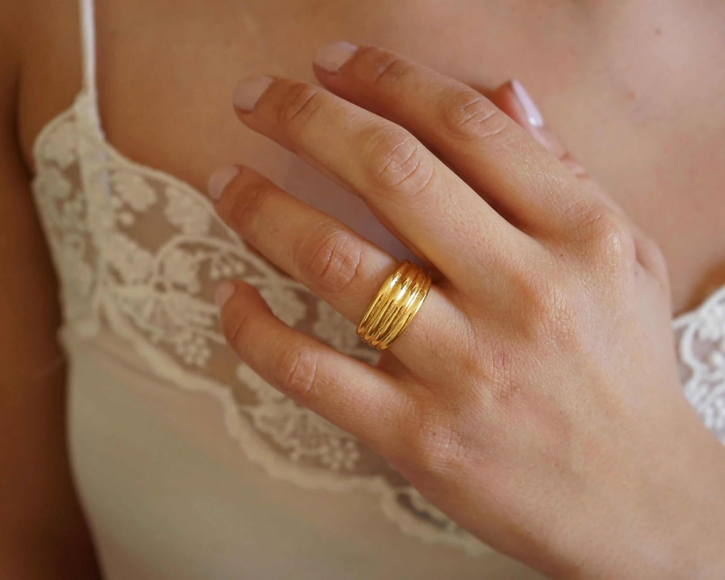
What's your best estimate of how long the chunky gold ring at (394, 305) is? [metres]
0.019 m
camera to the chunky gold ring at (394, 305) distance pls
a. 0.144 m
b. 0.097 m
a.
